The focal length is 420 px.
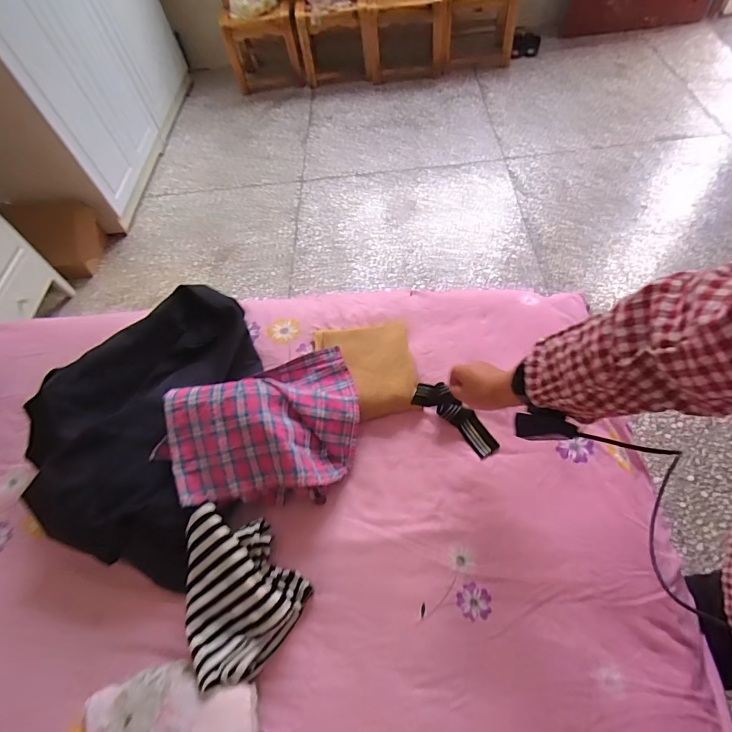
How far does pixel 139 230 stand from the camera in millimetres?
1838

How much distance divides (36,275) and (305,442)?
1.435m

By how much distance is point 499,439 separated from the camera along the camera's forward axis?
701 millimetres

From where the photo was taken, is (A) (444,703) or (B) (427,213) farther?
(B) (427,213)

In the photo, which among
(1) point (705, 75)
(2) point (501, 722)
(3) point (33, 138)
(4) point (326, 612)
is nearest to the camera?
(2) point (501, 722)

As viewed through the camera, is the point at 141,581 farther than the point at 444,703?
Yes

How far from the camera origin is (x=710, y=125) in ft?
5.841

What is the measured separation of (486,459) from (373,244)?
1213 mm

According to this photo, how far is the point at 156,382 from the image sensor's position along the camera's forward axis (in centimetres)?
77.5

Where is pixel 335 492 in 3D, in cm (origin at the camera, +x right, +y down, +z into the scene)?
(-5.0, 20.6, 68.7)

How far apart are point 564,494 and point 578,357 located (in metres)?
0.323

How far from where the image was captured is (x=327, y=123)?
211.8 centimetres

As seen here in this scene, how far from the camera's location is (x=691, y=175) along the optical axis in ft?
5.478

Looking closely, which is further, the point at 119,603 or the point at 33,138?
the point at 33,138

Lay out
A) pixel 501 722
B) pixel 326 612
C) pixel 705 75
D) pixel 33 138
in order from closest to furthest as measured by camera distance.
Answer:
1. pixel 501 722
2. pixel 326 612
3. pixel 33 138
4. pixel 705 75

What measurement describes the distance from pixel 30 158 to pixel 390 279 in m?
1.360

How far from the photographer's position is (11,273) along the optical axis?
143.6 centimetres

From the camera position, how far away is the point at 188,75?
2.279 meters

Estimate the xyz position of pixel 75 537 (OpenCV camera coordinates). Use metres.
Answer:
(-0.404, 0.238, 0.587)

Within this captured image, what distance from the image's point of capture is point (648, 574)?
1.880 feet

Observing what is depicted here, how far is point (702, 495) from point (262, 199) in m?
1.895

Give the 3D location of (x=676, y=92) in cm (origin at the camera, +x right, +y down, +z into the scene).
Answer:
(138.8, -122.4, 189.0)

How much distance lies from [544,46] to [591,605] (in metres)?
2.631
